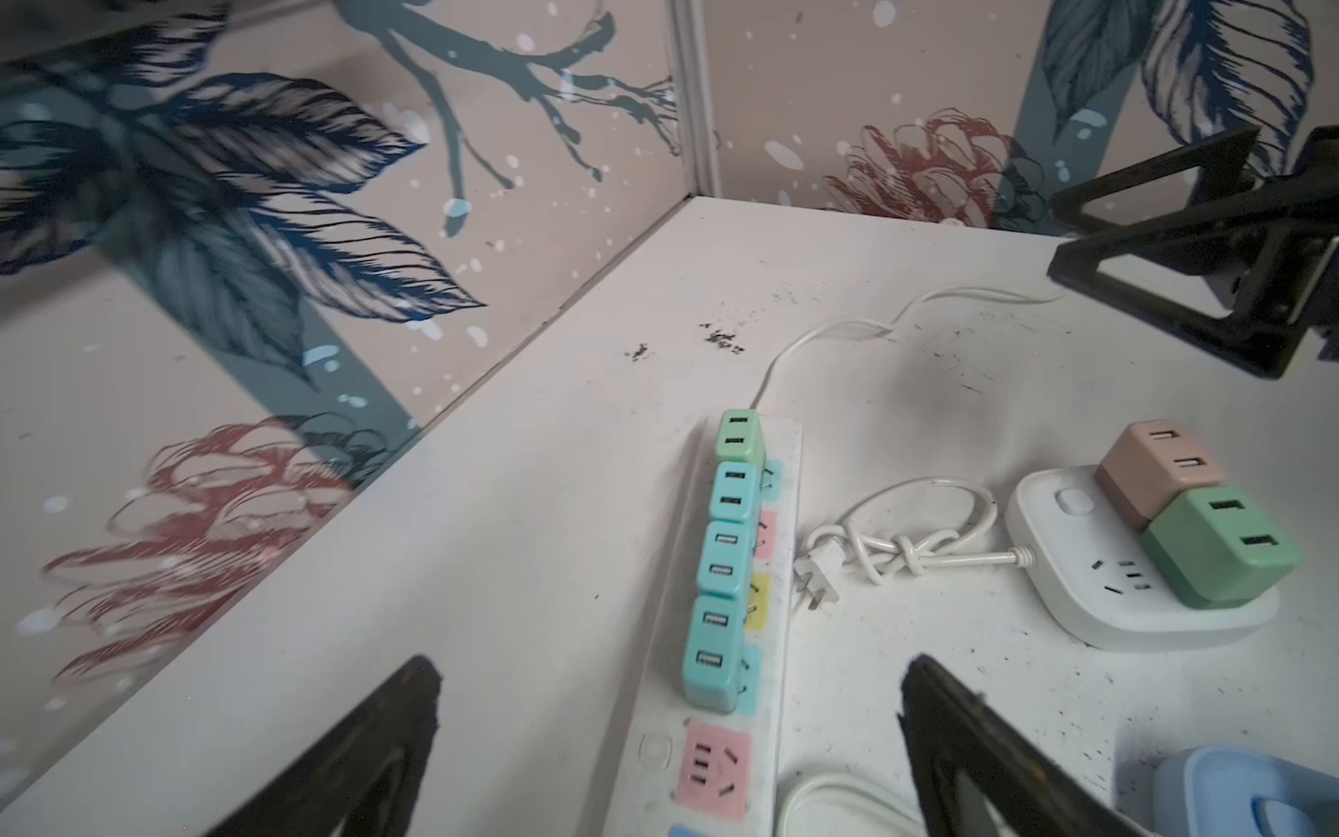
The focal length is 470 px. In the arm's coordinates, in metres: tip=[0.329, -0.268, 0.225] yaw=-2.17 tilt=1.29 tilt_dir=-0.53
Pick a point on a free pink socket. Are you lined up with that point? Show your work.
Free pink socket: pixel (713, 768)
Going straight down, the gripper lands at: (751, 835)
Gap right in the picture ≈ -0.013 m
Gap up in the picture ≈ 0.023 m
Picture right, in the arm's axes = (cos(yaw), sin(yaw)) = (cos(-2.17), sin(-2.17)) = (-0.564, -0.826)
Picture up, in the arm's axes = (-sin(yaw), cos(yaw)) = (0.826, -0.564)
Move = gap right × picture right + gap up × picture up = -0.013 × (-0.564, -0.826) + 0.023 × (0.826, -0.564) = (0.026, -0.002) m
Target = tip + move = (0.329, -0.268) + (0.026, -0.002) = (0.355, -0.270) m
Distance to move = √(0.026² + (-0.002)²) = 0.026 m
Lined up (within 0.02 m)? 0.026 ≥ 0.02, so no
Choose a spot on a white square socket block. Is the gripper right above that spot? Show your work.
White square socket block: pixel (1130, 602)
Going straight down, the gripper lands at: (751, 835)
Gap right in the picture ≈ 0.213 m
Gap up in the picture ≈ 0.079 m
Picture right, in the arm's axes = (cos(yaw), sin(yaw)) = (cos(-2.17), sin(-2.17)) = (-0.564, -0.826)
Picture up, in the arm's axes = (-sin(yaw), cos(yaw)) = (0.826, -0.564)
Move = gap right × picture right + gap up × picture up = 0.213 × (-0.564, -0.826) + 0.079 × (0.826, -0.564) = (-0.055, -0.220) m
Target = tip + move = (0.329, -0.268) + (-0.055, -0.220) = (0.274, -0.488) m
Distance to move = √((-0.055)² + (-0.220)²) = 0.227 m
Lined up (within 0.02 m)? 0.227 ≥ 0.02, so no
